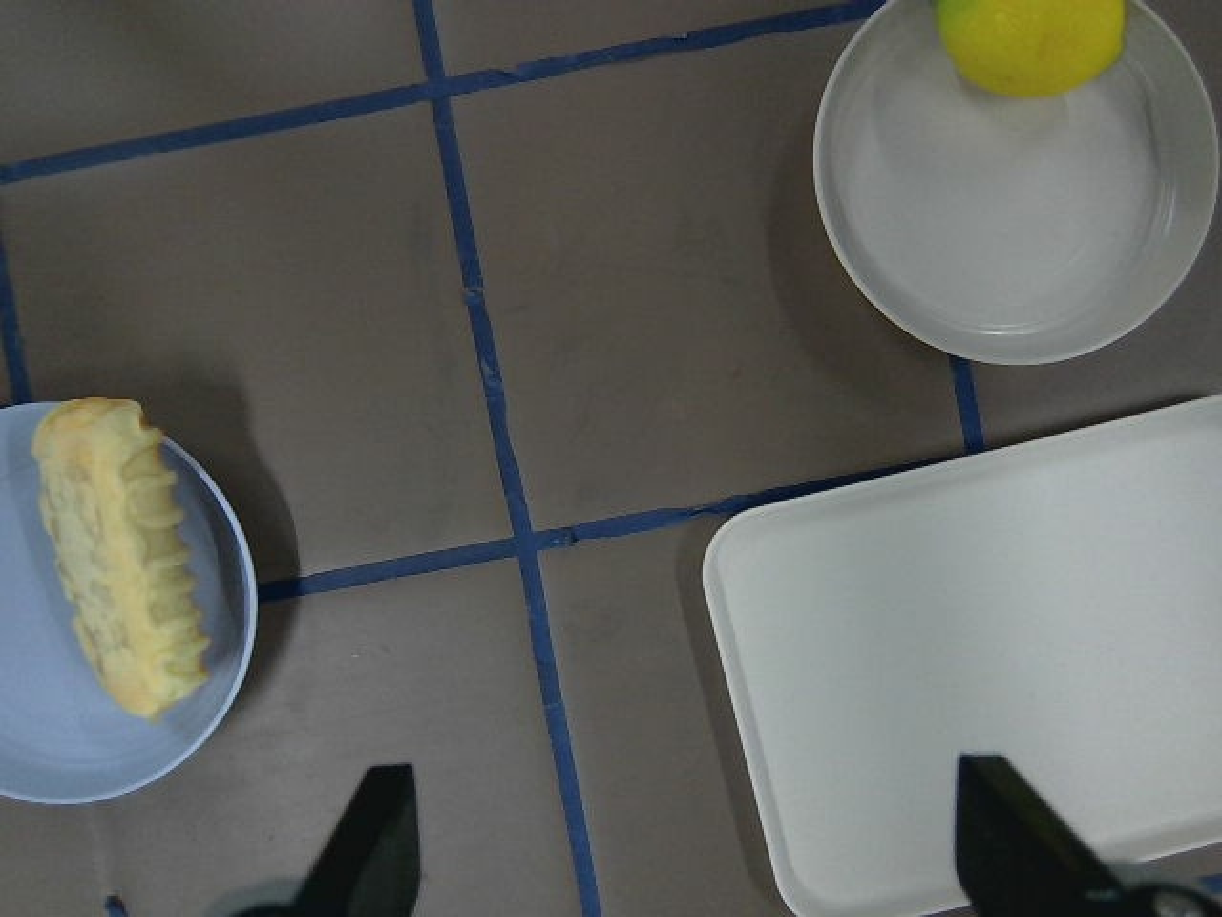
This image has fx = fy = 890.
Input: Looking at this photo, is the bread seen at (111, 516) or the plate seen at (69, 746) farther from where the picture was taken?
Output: the plate
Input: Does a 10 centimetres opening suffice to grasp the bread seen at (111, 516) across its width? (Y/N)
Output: Y
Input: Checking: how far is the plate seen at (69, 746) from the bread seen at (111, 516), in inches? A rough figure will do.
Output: about 6 inches
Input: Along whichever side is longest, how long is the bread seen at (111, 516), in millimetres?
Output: about 154 millimetres
